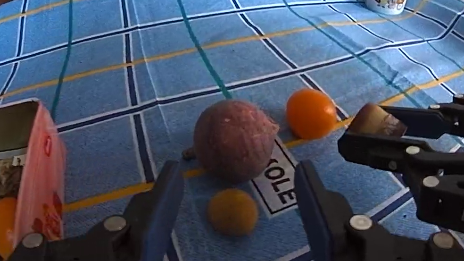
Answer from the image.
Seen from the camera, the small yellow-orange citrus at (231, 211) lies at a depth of 14 centimetres.
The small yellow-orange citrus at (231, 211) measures 3 centimetres across.
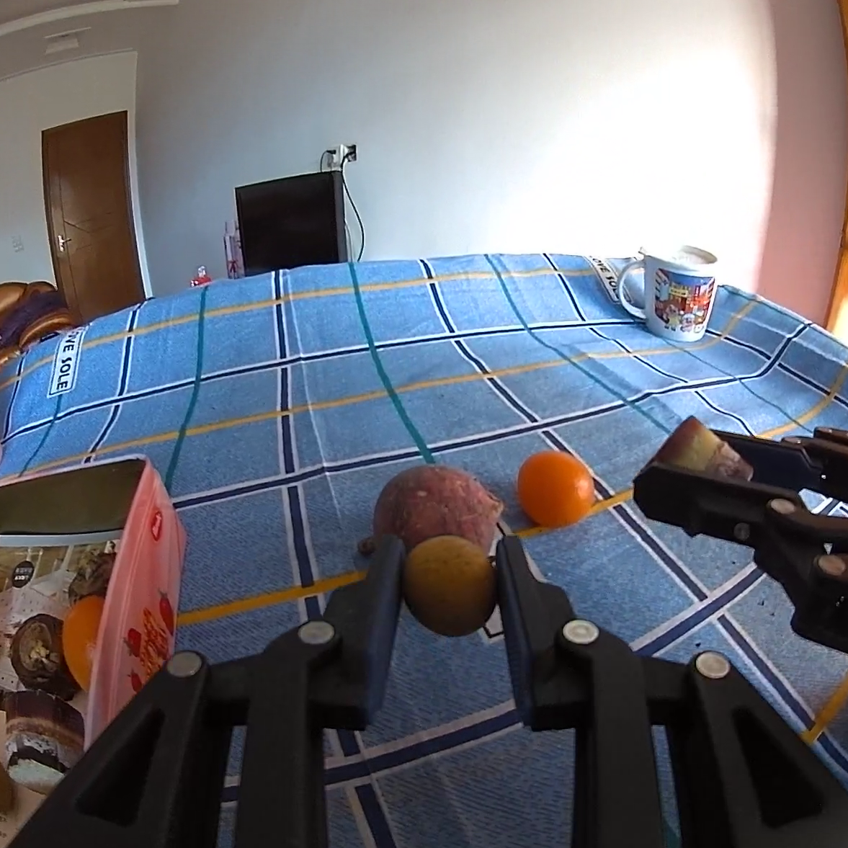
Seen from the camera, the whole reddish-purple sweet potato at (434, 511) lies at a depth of 15 centimetres.
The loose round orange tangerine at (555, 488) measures 4 centimetres across.
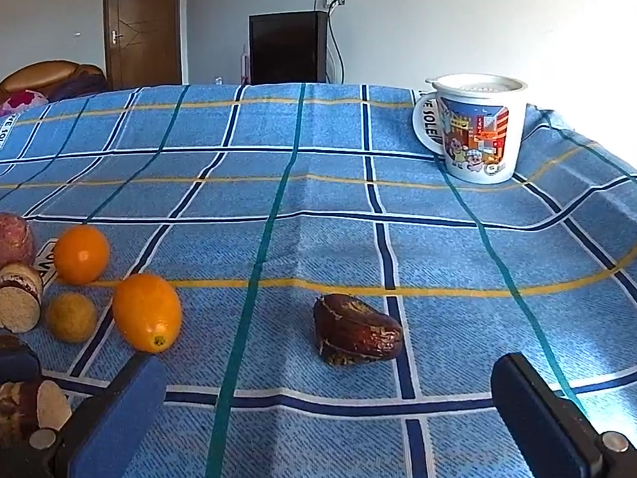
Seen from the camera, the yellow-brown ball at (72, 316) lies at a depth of 16 centimetres.
